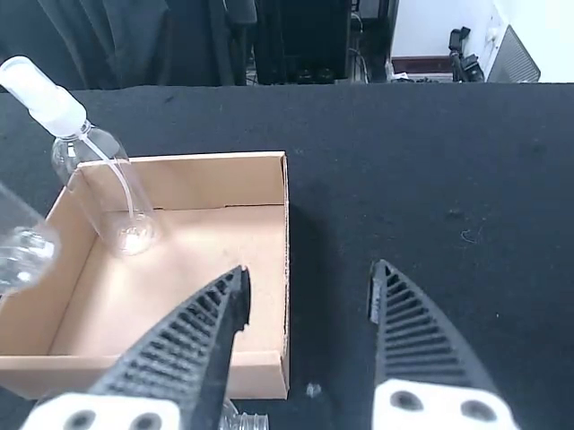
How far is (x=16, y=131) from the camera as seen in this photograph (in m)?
0.388

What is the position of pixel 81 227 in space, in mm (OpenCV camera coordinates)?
(-139, 12, 282)

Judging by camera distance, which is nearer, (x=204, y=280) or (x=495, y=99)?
(x=204, y=280)

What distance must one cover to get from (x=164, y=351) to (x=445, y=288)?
204 mm

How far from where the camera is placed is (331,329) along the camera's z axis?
0.239 metres

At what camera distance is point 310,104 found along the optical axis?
0.382m

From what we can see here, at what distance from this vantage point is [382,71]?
1.391 metres

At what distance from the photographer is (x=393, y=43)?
4.167 ft

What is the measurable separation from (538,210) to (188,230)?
24.6 centimetres

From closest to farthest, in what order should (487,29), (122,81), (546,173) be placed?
(546,173) < (122,81) < (487,29)

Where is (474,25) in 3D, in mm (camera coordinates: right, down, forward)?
(495, -476, 1051)

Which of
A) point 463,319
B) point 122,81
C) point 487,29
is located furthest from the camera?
point 487,29

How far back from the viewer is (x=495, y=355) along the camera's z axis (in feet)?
0.734

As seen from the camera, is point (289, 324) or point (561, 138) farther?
point (561, 138)

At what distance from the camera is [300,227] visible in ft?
0.945

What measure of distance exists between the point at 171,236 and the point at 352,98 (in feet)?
0.695

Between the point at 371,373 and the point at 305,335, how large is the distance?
0.042 meters

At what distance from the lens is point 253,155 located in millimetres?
269

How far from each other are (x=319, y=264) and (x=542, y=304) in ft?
0.435

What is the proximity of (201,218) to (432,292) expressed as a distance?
0.543ft

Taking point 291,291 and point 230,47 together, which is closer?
point 291,291

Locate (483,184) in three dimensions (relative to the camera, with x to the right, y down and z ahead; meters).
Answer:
(0.149, -0.019, 0.303)

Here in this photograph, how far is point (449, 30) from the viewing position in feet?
3.801
